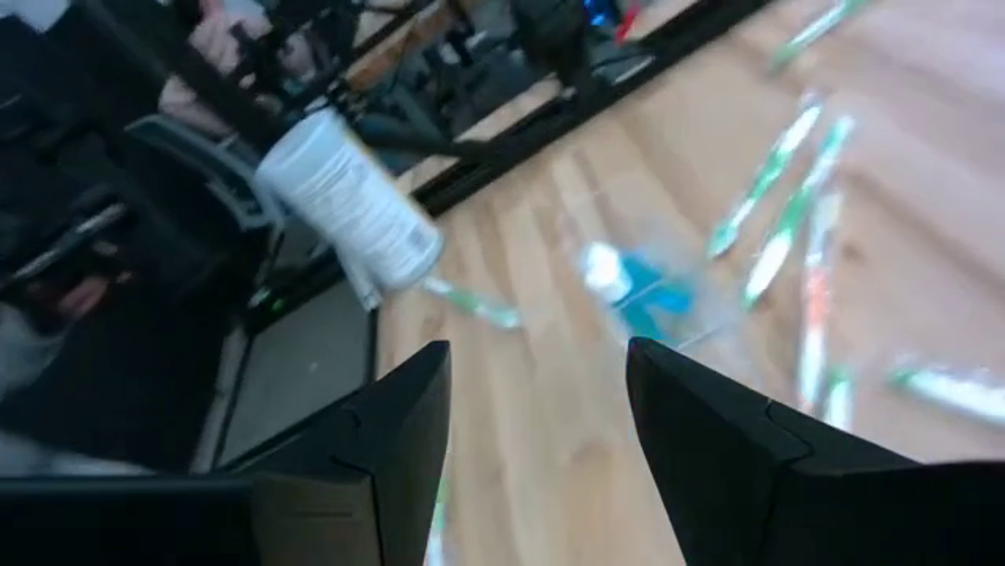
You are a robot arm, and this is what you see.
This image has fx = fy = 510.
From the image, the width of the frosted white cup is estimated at 0.10 metres.
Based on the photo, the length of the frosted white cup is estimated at 0.23 metres.
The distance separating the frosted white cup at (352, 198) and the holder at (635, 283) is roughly 0.35 metres.
